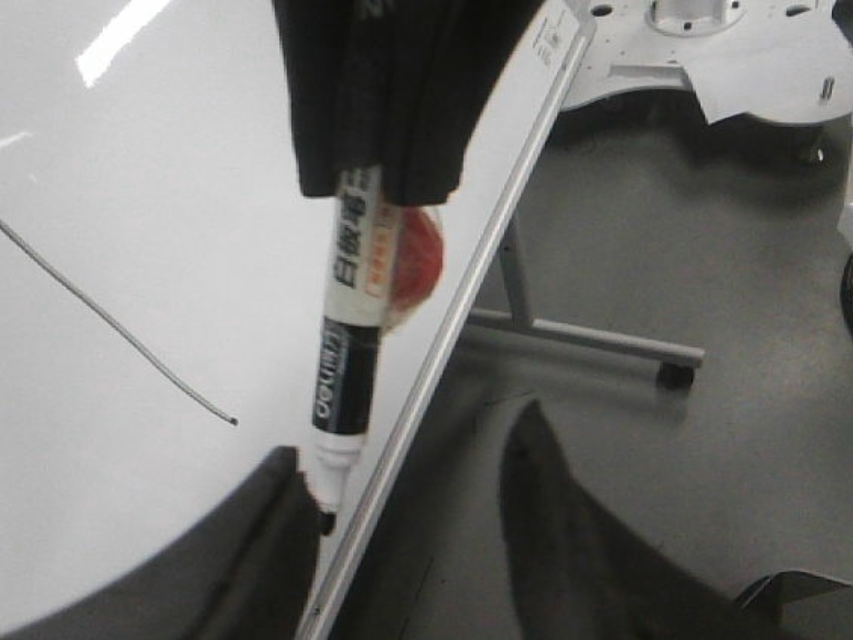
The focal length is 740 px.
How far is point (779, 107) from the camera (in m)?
1.686
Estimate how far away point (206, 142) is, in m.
0.429
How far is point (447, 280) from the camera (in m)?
0.557
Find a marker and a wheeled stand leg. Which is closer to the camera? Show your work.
Marker: at (369, 219), depth ≈ 15.3 cm
Wheeled stand leg: at (680, 361), depth ≈ 128.9 cm
Compare the depths: 15.3 < 128.9
Answer: marker
